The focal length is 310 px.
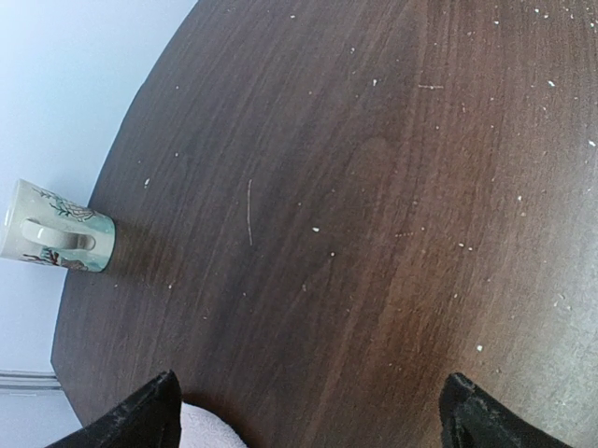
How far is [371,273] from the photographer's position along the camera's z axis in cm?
18.4

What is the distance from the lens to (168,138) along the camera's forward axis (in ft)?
1.097

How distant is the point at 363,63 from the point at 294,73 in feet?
0.220

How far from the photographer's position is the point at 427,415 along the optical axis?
0.478ft

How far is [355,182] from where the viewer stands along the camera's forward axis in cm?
20.4

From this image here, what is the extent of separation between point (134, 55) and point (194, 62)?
151mm

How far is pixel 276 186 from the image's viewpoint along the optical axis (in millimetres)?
235

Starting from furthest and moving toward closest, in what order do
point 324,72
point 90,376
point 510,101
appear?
point 90,376 > point 324,72 > point 510,101

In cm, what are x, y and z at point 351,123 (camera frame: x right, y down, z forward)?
(3.2, -8.0, 21.7)

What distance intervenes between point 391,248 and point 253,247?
0.103 m

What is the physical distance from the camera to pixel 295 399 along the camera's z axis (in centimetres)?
18.5

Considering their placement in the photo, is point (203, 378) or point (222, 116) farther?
point (222, 116)

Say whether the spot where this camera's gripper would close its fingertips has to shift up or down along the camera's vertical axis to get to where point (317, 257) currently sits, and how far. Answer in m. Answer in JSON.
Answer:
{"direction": "up", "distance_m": 0.038}

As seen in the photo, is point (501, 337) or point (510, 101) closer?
point (501, 337)

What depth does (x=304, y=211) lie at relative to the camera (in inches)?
8.57

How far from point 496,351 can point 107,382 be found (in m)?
0.385

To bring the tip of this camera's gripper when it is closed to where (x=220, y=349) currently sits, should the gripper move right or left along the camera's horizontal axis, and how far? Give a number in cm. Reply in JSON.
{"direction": "left", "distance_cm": 6.7}

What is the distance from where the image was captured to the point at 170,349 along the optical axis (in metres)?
0.249

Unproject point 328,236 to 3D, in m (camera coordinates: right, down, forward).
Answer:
(0.014, 0.002, 0.204)

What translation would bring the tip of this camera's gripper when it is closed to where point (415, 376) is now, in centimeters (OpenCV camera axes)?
(5.9, 2.7, 6.3)

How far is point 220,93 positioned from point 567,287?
1.127 feet

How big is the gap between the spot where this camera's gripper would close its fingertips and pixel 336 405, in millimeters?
96

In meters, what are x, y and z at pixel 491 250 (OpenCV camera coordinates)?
(0.102, 0.009, 0.153)

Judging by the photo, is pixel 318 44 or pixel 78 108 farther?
pixel 78 108

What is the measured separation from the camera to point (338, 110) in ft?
0.740

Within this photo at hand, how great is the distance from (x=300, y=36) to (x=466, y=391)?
317mm

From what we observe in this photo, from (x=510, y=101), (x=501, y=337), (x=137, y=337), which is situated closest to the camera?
(x=501, y=337)
